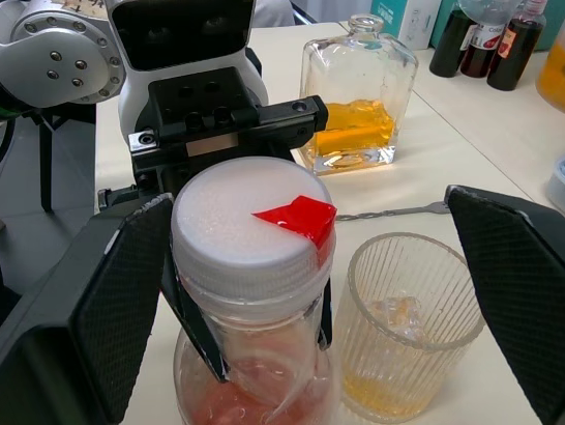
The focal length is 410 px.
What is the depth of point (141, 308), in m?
0.08
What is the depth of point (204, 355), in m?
0.12
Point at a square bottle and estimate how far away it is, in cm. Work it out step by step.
Position in the image: (357, 100)
Edge pixels: (359, 16), (359, 168)
Size in pixels = 168 - 16 = 152 px
Real size ≈ 14.3 cm
Distance = focal length · real size / size in pixels = 410 · 14.3 / 152 = 38.6 cm
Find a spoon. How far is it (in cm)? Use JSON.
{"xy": [396, 211], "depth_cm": 37.3}
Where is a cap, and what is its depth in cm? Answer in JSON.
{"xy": [251, 223], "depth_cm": 9.6}
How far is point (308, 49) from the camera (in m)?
0.37
